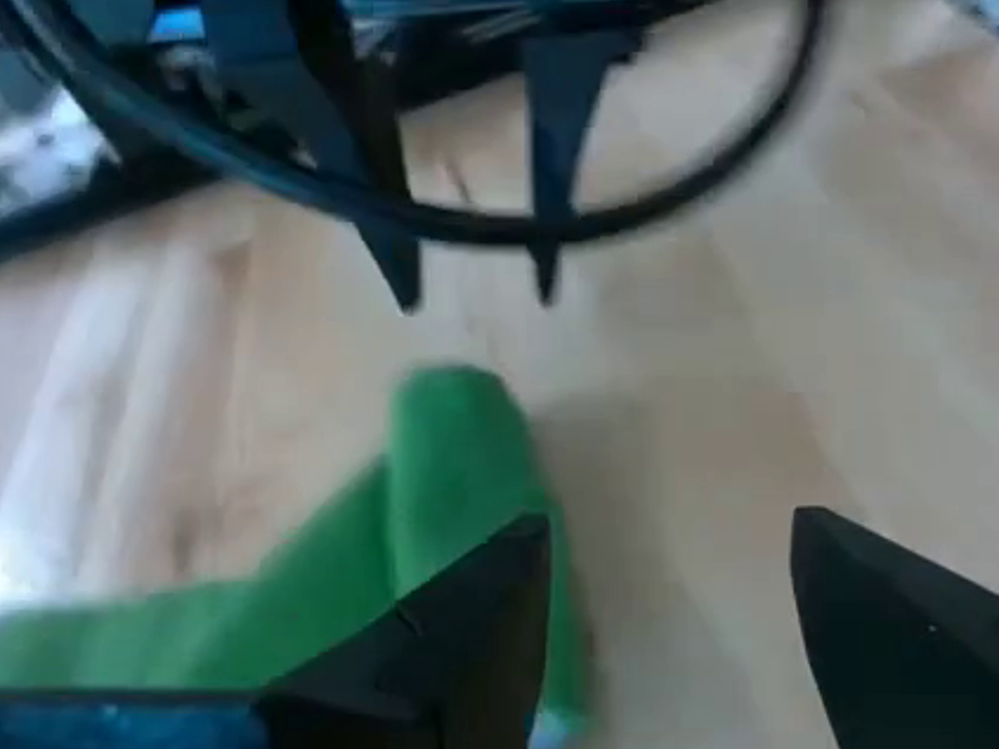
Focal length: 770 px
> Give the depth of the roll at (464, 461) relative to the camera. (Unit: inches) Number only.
7.6
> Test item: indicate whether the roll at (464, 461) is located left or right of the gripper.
left
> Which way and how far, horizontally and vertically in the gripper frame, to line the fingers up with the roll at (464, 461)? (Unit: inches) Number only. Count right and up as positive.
-1.8, -0.9
